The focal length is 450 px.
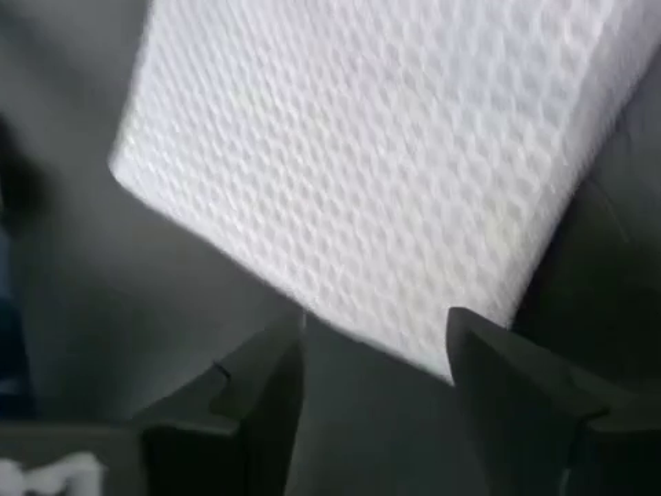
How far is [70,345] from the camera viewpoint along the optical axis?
26.2cm

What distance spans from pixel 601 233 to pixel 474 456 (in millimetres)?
82

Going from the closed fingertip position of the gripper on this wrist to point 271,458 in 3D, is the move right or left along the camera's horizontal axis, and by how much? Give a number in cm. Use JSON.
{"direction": "left", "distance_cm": 2.0}

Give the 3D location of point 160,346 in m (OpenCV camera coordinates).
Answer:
(-0.086, 0.050, 0.225)

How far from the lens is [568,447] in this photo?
0.060 meters

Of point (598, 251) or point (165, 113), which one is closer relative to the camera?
point (598, 251)

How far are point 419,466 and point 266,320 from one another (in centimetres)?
8.3

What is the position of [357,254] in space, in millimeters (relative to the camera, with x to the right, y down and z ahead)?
(9, 2, 150)

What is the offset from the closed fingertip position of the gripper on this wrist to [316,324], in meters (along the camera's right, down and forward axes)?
(-0.016, 0.011, 0.070)

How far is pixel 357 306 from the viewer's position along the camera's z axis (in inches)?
5.93

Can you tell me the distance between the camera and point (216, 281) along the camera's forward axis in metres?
0.205

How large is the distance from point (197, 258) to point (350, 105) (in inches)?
4.21

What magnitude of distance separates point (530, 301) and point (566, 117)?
55 millimetres

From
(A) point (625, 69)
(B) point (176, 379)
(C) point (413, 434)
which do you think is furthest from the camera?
(B) point (176, 379)

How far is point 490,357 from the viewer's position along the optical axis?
0.081 m

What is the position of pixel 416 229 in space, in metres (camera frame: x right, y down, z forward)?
(0.027, -0.006, 0.139)

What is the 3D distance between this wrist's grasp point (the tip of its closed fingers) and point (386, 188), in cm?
5.3

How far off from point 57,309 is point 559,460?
28.8 cm

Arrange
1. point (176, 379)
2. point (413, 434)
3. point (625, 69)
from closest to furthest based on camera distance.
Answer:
point (625, 69) → point (413, 434) → point (176, 379)

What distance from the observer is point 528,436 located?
0.070 meters

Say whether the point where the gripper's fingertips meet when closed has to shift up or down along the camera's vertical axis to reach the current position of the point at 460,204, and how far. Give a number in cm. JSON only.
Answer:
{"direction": "up", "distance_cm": 3.2}

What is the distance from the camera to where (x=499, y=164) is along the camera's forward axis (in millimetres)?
126

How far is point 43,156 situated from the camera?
275mm

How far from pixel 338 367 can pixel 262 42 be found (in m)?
0.128

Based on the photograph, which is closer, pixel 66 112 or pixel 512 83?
pixel 512 83

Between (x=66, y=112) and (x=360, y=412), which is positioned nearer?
(x=360, y=412)

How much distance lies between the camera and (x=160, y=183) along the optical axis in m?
0.197
